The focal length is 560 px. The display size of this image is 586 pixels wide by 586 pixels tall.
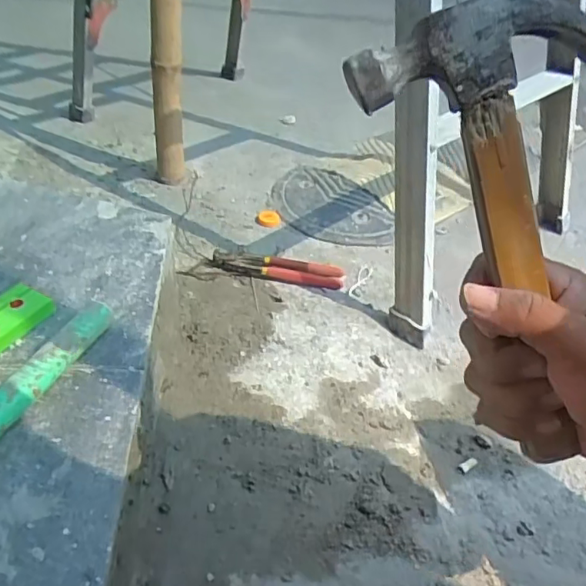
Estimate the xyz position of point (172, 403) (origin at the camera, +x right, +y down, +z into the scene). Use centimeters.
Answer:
(-13.4, 12.3, 63.1)

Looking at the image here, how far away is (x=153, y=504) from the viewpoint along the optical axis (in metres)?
0.543

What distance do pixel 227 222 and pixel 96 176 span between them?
350 mm

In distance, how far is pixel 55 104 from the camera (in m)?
1.562

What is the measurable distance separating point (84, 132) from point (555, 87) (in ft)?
3.590

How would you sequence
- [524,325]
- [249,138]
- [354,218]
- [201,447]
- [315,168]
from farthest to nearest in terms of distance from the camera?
1. [249,138]
2. [315,168]
3. [354,218]
4. [201,447]
5. [524,325]

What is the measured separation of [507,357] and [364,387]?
1.593 ft

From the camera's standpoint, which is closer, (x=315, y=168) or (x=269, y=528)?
(x=269, y=528)

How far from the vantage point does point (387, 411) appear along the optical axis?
0.710m

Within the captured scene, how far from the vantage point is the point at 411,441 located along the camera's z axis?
2.215ft

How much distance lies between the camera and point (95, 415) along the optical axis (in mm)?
494

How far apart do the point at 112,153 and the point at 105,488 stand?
106.0 centimetres

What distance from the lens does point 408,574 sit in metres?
0.527

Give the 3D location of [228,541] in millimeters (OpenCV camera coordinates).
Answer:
(-60, 231, 526)

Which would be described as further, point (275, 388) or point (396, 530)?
point (275, 388)

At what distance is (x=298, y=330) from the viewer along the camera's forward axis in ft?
2.699

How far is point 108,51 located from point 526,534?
71.75 inches

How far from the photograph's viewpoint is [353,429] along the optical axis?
661 millimetres

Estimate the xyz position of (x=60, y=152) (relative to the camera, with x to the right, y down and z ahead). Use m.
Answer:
(-0.558, -0.337, 1.355)

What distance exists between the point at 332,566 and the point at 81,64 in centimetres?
135.4

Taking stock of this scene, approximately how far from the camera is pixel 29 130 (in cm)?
143.2

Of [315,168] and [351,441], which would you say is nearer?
[351,441]

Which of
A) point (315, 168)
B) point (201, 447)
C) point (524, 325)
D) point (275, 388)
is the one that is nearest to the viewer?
point (524, 325)
